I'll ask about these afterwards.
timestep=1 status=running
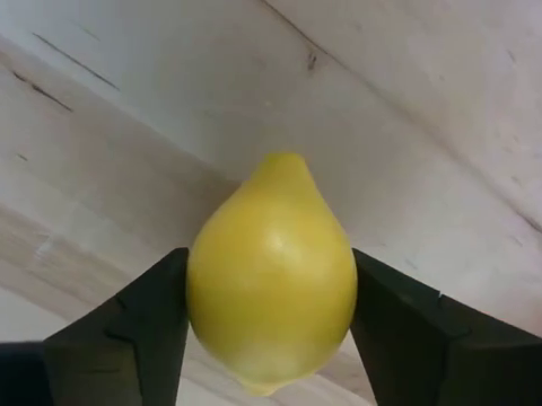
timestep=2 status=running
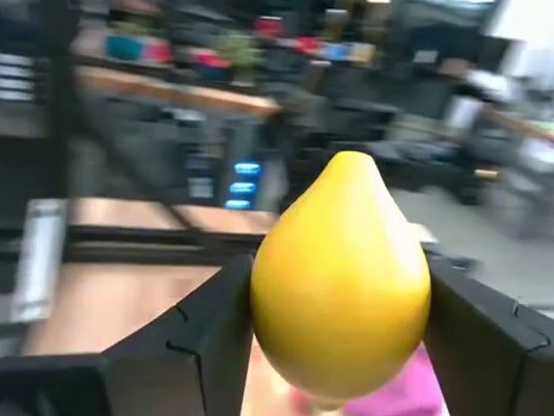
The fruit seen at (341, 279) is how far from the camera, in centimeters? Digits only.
8.0
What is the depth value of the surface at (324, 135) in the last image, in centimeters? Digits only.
56.8
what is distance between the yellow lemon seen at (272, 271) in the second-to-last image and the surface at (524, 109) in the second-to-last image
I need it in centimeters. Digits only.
9.3
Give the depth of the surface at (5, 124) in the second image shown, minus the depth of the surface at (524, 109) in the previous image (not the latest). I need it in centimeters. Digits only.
265.2
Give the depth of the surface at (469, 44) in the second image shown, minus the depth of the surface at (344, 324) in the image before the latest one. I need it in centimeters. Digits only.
429.2
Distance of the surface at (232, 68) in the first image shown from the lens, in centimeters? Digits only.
10.3
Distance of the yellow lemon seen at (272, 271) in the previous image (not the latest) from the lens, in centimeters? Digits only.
8.2
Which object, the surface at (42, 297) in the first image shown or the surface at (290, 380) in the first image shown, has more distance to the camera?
surface at (42, 297) in the first image shown
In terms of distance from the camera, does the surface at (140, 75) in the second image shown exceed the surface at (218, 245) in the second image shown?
Yes.
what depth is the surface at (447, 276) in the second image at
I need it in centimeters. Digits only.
8.5
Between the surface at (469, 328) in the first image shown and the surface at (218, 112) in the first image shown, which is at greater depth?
surface at (218, 112) in the first image shown
